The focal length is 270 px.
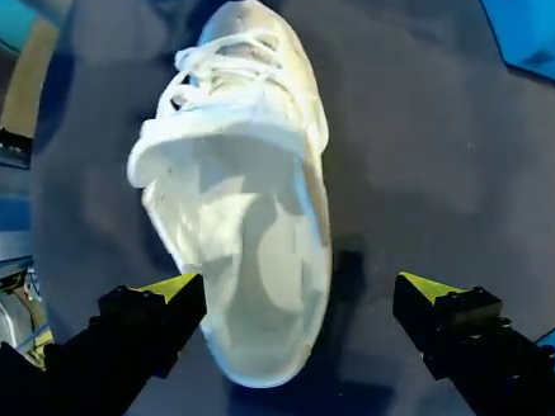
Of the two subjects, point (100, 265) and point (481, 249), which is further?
point (100, 265)

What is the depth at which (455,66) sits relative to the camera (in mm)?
218

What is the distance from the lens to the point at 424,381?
231 millimetres

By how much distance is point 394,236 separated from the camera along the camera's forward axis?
0.23m

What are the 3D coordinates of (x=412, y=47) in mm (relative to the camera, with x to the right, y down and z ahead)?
(142, -170, 221)

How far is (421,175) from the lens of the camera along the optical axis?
225 millimetres

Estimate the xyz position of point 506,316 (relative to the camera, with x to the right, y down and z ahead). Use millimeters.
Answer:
(279, 149, 223)

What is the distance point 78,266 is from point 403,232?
0.35m

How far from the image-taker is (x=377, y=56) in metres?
0.22

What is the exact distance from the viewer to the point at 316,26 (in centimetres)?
22.6

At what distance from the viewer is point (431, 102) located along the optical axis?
22.2 centimetres

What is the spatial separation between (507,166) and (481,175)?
0.153 ft

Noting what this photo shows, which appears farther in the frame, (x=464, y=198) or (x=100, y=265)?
(x=100, y=265)

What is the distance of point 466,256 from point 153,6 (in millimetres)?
464

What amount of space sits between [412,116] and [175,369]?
14.37 inches

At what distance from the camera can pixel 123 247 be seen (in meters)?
0.24

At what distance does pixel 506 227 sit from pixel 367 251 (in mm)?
176

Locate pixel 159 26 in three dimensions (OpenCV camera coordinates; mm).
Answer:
(-143, -204, 234)

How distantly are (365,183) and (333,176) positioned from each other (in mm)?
30

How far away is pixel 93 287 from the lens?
0.804 feet
